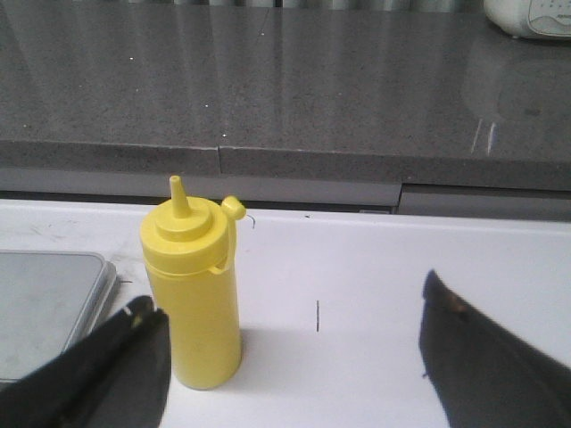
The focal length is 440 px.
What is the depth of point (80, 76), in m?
0.670
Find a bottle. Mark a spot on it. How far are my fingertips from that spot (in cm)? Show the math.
Where the fingertips would meet: pixel (294, 324), depth ≈ 11.7 cm
Bottle: pixel (189, 232), depth ≈ 28.2 cm
Forward = object depth − fingertip depth = 28.2 − 11.7 = 16.5 cm
Right of the fingertips ≈ -6.3 cm
Down from the fingertips ≈ -1.4 cm
Straight-line distance = √(forward² + right² + down²) = √(16.5² + (-6.3)² + (-1.4)²) = 17.7 cm
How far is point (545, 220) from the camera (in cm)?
56.4
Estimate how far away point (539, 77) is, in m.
0.695
